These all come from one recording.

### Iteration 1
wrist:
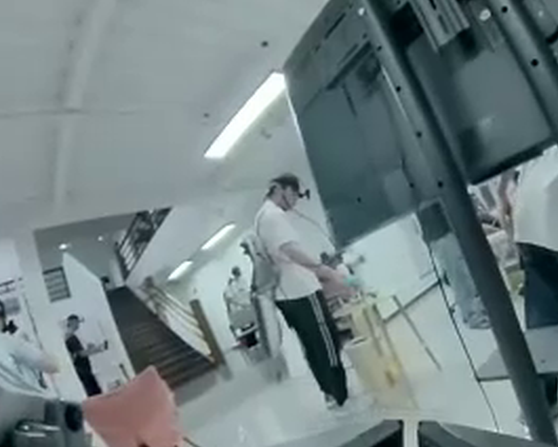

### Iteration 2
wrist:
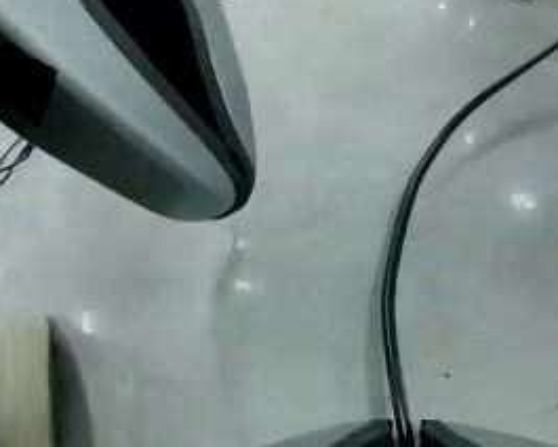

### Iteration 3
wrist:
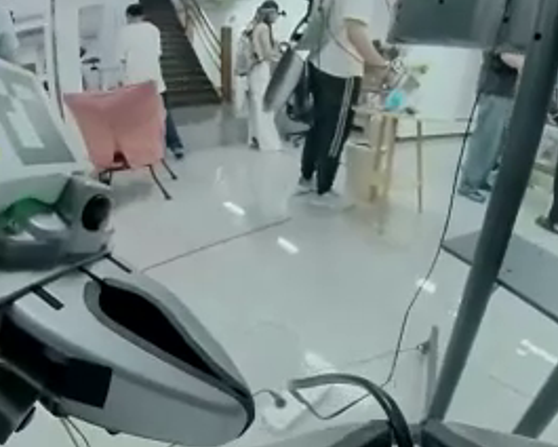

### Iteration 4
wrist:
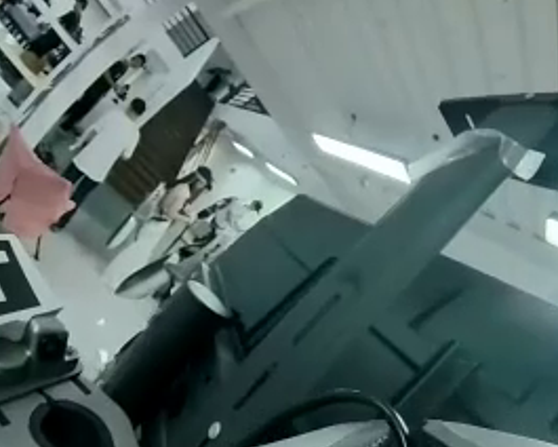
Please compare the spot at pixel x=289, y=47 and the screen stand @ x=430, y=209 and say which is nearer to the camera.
screen stand @ x=430, y=209
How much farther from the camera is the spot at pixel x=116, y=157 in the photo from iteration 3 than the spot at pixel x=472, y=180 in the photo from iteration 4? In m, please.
2.57
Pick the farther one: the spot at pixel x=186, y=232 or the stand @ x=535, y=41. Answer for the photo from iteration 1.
spot at pixel x=186, y=232
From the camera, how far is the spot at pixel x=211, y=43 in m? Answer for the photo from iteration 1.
2.42
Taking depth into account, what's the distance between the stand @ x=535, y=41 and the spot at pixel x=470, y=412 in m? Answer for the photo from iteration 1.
2.00
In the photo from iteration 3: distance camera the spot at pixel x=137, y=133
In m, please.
2.69
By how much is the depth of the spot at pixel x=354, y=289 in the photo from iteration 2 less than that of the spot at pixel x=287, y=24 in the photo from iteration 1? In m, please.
2.27
